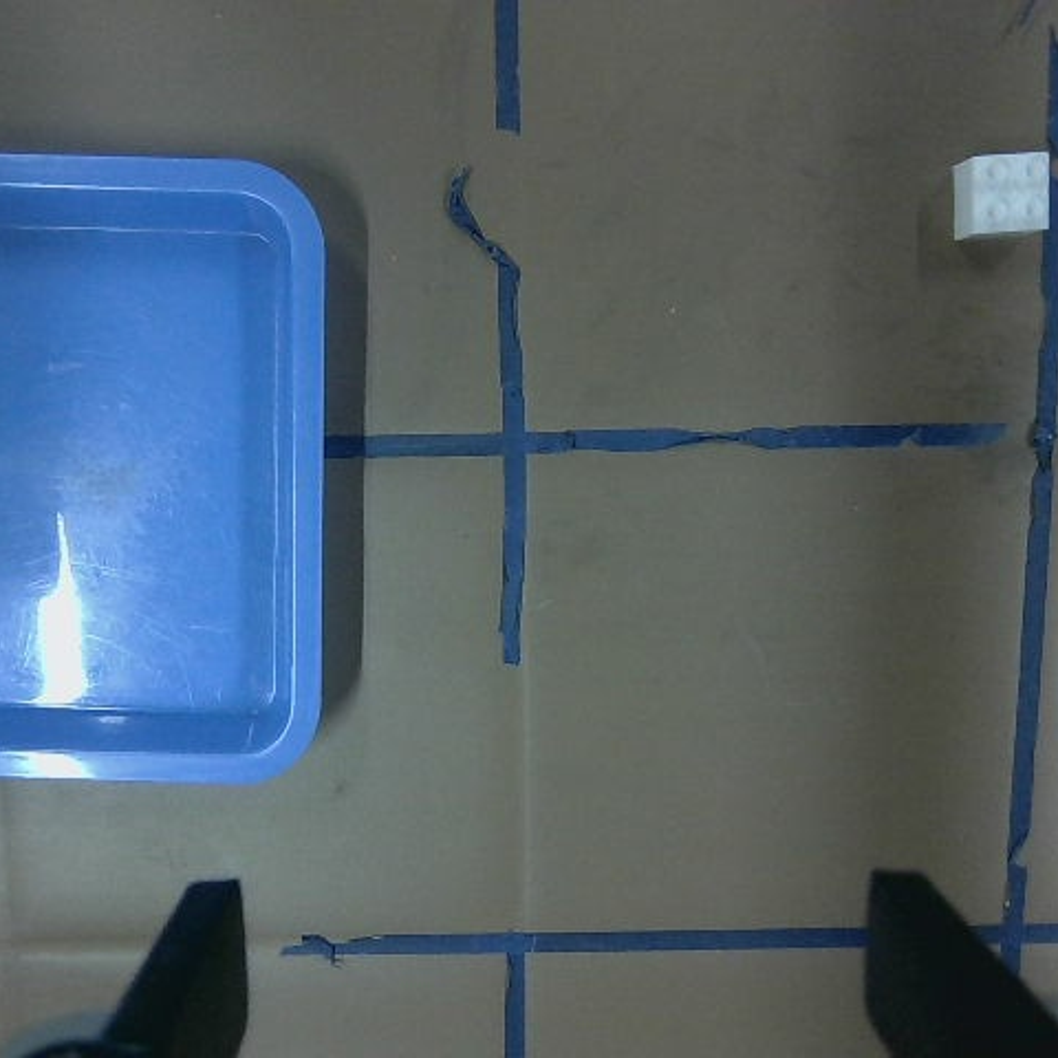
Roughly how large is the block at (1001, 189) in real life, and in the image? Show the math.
Actual span ≈ 3.2 cm
Edge pixels: (1000, 156), (1003, 235)
Span in pixels = √((1003 - 1000)² + (235 - 156)²) = 79 px
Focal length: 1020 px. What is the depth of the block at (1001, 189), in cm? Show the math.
Depth = focal length × actual span / span in pixels = 1020 × 3.2 / 79 = 41.3 cm
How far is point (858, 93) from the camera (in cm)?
43.8
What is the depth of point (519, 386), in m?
0.455
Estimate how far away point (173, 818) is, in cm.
48.1
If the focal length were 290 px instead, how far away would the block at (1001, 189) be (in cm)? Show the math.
Depth = focal length × actual span / span in pixels = 290 × 3.2 / 79 = 11.7 cm
